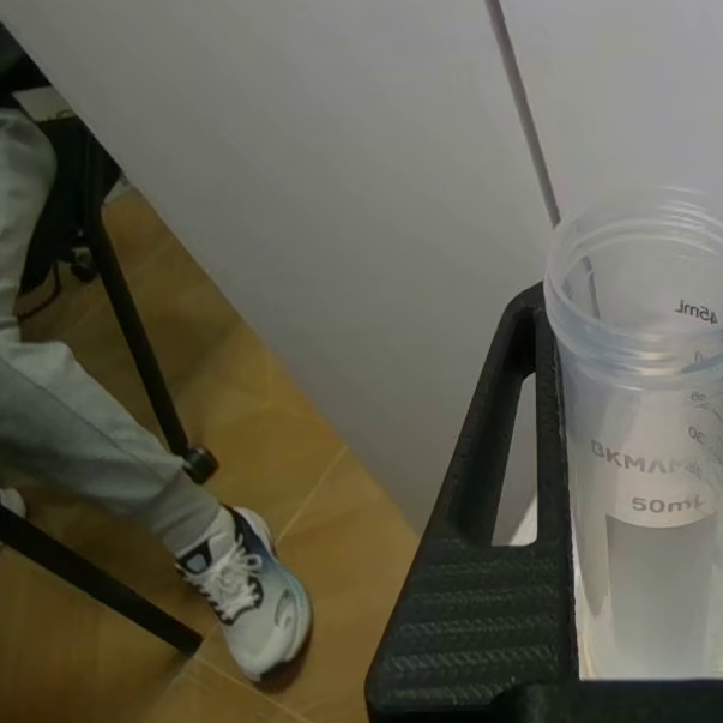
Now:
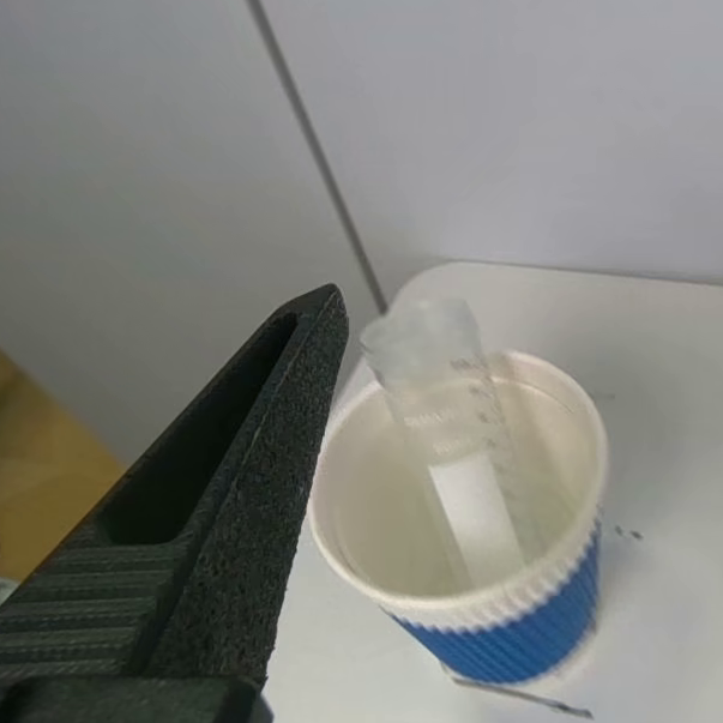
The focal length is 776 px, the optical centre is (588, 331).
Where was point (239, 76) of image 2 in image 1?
[493, 144]
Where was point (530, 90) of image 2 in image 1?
out of view
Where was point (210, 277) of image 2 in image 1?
[435, 298]
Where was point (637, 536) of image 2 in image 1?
out of view
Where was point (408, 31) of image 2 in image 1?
[667, 130]
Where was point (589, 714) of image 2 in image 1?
out of view
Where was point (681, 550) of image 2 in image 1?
out of view
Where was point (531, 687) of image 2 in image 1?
out of view
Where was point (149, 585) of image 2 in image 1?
on the gripper
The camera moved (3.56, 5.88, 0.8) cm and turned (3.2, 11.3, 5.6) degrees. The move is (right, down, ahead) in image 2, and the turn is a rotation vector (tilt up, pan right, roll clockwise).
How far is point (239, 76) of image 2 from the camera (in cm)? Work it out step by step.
Match in image 1: (493, 144)
Lens distortion: small
Corrected for the turn = (493, 144) rotated by (-3.2, -11.3, -5.6) degrees = (317, 200)
Disparity in y = 200 − 76 = 124 px
Pixels from centre = 200 − 331 = -131 px
Depth = (focal length × move down − pixels from centre × move ahead) ÷ disparity = (776 × 5.88 − (-131) × 0.8) ÷ 124 = (4562.88 − (-104.8)) ÷ 124 = 4667.68 ÷ 124 = 37.6 cm
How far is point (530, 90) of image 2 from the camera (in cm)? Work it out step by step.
Match in image 1: out of view, so can't triangulate
Estimated depth ≈ 32.5 cm
